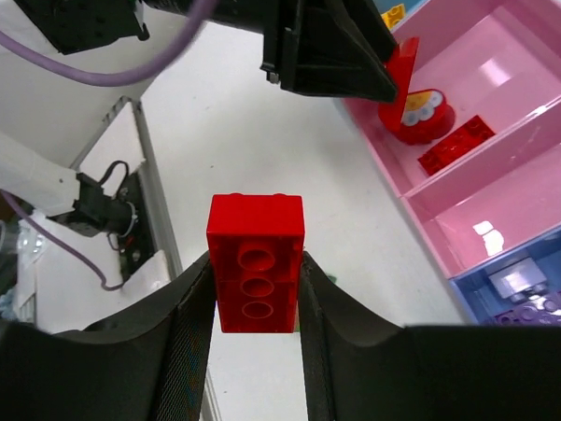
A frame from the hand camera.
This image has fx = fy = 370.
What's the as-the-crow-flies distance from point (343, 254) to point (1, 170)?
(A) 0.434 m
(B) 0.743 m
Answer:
A
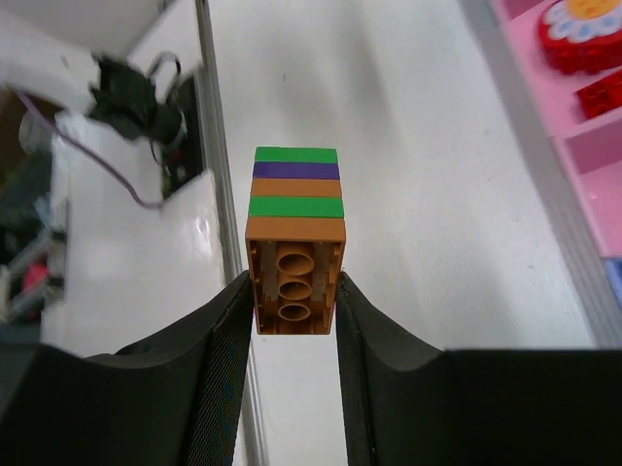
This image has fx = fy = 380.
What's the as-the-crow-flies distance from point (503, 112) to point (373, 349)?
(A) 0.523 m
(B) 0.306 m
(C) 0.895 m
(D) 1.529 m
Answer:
B
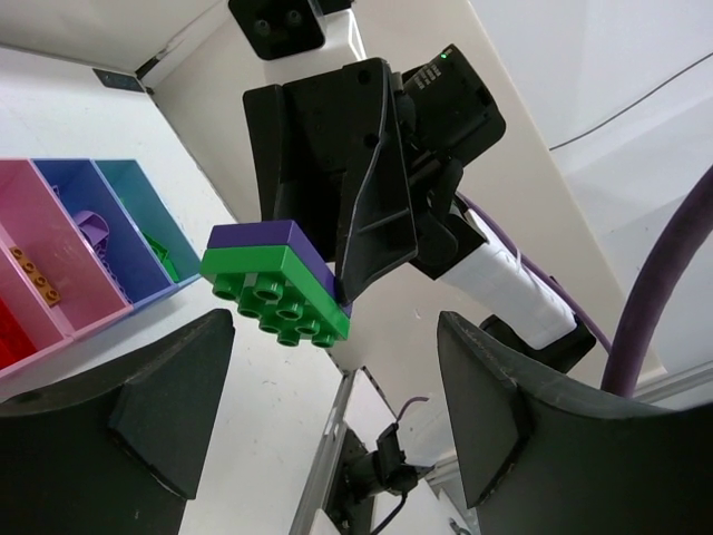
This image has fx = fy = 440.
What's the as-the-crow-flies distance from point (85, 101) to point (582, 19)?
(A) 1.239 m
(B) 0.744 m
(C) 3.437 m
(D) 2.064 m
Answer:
A
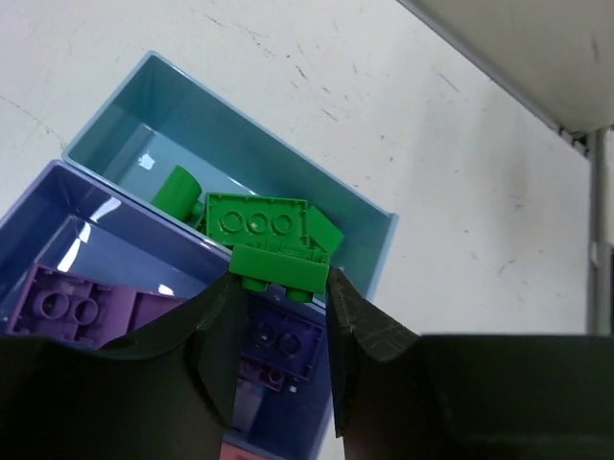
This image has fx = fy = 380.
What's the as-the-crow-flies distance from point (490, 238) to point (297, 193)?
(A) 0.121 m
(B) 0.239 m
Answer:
B
